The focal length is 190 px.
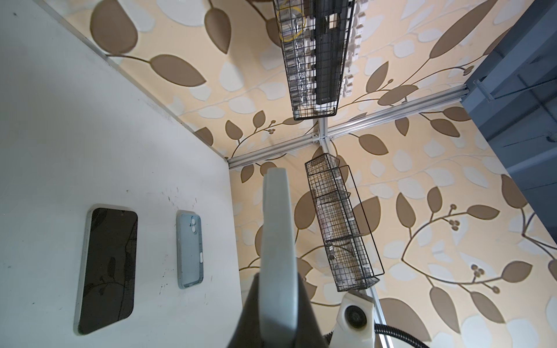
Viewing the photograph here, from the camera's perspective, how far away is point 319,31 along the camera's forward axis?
262mm

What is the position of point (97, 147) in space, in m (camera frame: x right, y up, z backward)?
(-0.288, 0.040, -0.308)

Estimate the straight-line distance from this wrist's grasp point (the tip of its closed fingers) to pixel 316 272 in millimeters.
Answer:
646

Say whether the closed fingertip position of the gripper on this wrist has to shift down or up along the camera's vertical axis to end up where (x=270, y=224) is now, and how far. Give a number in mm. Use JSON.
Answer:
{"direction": "up", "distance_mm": 33}

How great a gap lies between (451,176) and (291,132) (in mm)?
574

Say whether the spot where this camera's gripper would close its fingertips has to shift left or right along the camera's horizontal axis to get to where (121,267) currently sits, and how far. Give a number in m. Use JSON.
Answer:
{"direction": "left", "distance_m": 0.236}

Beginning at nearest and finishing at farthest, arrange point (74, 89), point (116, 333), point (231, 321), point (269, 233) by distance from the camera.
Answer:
point (269, 233) < point (116, 333) < point (74, 89) < point (231, 321)

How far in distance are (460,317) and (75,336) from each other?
84.0 centimetres

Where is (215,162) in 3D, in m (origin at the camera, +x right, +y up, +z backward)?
(-0.224, 0.038, -0.694)

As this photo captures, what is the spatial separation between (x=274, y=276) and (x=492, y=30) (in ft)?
2.747

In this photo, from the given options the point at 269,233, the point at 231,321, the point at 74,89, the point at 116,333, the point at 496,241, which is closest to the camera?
the point at 269,233

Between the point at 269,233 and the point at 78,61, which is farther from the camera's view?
the point at 78,61

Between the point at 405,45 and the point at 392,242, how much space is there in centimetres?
54.3

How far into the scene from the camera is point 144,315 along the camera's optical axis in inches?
12.37

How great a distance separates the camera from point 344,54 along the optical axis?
283 millimetres

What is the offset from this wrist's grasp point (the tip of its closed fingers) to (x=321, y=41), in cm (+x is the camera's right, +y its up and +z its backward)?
(6.2, 22.6, -17.9)

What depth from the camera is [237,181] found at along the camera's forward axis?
0.847 metres

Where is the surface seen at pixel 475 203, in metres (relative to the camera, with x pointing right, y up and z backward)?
(0.633, -0.088, -0.620)

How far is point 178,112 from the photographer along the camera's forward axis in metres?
0.557

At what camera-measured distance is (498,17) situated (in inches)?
19.34

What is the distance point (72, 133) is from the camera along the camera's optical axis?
0.278m

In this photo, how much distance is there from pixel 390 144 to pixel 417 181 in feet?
0.509

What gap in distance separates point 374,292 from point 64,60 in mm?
844

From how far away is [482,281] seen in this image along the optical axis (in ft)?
1.825

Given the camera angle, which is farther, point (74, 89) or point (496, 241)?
point (496, 241)

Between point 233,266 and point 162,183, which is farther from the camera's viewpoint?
point 233,266

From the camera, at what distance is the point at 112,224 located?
294mm
